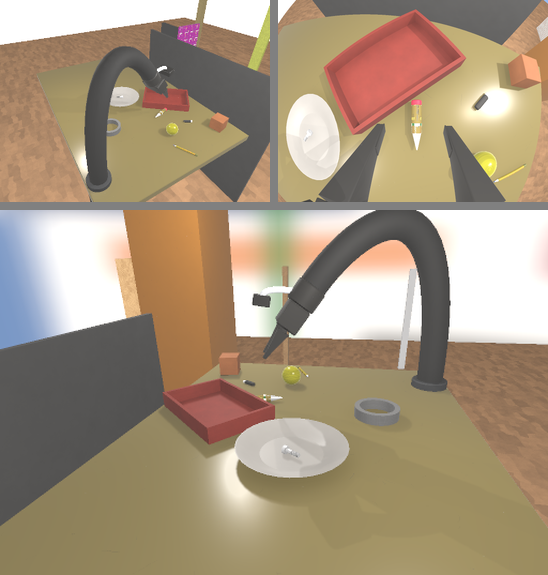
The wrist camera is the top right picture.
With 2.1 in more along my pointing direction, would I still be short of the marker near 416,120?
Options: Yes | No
Yes
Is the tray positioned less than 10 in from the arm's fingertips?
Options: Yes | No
Yes
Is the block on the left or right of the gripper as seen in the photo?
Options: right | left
right
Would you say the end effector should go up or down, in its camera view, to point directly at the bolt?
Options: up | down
down
